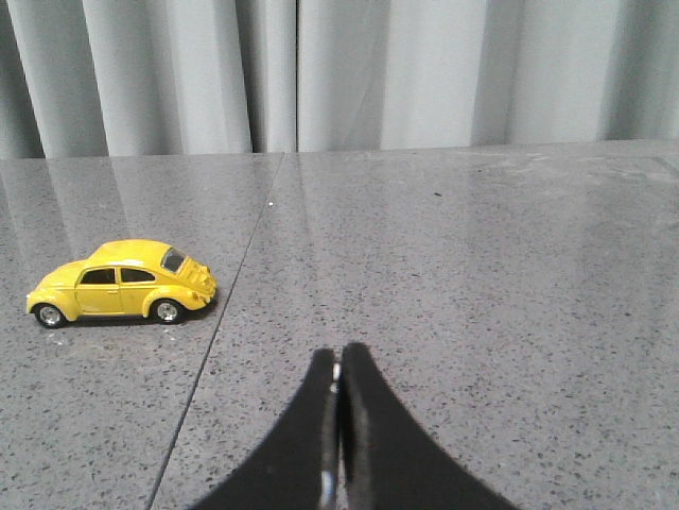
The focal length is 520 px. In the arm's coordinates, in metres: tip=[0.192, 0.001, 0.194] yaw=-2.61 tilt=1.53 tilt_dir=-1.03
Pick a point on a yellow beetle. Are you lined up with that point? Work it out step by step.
Yellow beetle: at (122, 281)
Where the gripper would land if it went straight down: below the image
Error right in the image ≈ -0.134 m
Error up in the image ≈ 0.176 m
Image right, in the arm's axes = (cos(yaw), sin(yaw)) = (cos(-2.61), sin(-2.61)) = (-0.862, -0.507)
Image up, in the arm's axes = (-sin(yaw), cos(yaw)) = (0.507, -0.862)
Move = error right × image right + error up × image up = -0.134 × (-0.862, -0.507) + 0.176 × (0.507, -0.862) = (0.205, -0.084) m
Target = tip + move = (0.192, 0.001) + (0.205, -0.084) = (0.397, -0.083) m
Length of the move = √(0.205² + (-0.084)²) = 0.222 m
Lined up (within 0.02 m)? 0.222 ≥ 0.02, so no
